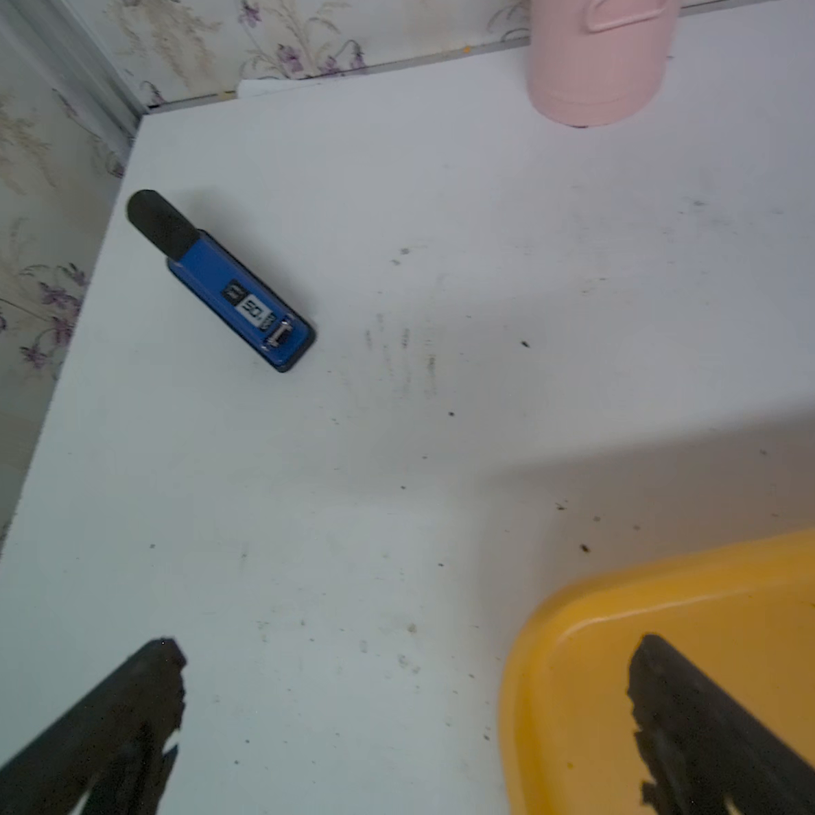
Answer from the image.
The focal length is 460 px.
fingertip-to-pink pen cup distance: 32.5 centimetres
